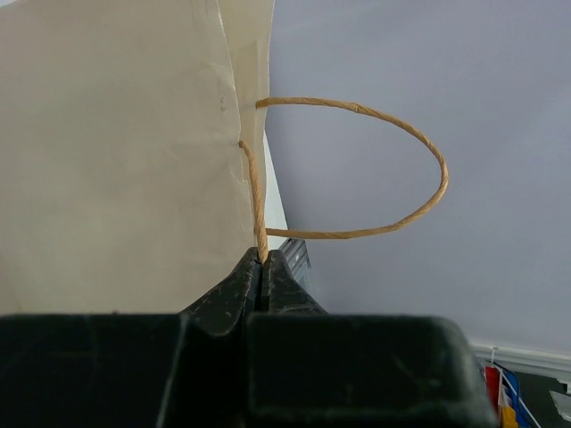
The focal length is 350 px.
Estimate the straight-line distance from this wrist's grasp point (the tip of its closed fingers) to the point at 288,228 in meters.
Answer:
0.798

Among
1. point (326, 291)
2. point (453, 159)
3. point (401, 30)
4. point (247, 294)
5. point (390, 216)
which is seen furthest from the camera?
point (326, 291)

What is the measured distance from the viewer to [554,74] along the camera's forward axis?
1.874ft

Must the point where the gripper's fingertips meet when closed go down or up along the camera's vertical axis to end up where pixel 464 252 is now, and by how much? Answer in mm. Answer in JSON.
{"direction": "down", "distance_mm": 61}

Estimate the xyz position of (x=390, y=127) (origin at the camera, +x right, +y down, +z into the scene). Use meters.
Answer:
(0.231, -0.185, 0.722)

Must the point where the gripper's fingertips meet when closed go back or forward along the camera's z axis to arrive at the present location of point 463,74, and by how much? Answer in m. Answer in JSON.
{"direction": "forward", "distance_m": 0.477}

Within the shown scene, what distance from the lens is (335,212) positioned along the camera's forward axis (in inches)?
34.11

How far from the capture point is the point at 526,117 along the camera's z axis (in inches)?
24.11

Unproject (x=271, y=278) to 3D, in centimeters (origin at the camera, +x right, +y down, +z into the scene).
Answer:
(-0.2, 1.8, 10.4)

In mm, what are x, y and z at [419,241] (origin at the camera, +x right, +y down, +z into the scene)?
(323, 54, 801)

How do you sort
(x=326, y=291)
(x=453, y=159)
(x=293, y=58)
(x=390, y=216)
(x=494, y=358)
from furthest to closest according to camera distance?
(x=326, y=291)
(x=390, y=216)
(x=293, y=58)
(x=453, y=159)
(x=494, y=358)

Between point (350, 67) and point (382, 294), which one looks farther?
point (382, 294)

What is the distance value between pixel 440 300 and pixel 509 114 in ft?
1.468

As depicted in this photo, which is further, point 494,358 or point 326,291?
point 326,291

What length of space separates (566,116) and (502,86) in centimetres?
11.3

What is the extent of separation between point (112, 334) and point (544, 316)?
37.53 inches

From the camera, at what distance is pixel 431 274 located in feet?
2.707

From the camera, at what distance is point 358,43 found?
67.9 centimetres

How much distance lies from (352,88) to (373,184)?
0.213 meters

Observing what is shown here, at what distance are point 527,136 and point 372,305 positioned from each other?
53.4cm

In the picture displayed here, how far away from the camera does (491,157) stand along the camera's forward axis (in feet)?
2.178

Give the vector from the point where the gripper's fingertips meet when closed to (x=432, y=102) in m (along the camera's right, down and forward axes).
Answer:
(0.300, -0.237, 0.519)

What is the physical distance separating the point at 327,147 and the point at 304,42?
22.6 centimetres

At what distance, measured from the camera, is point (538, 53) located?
0.570 metres

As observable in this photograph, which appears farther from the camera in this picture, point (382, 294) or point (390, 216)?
point (382, 294)

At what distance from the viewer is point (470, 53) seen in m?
0.609

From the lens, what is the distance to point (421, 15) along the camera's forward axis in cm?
61.7
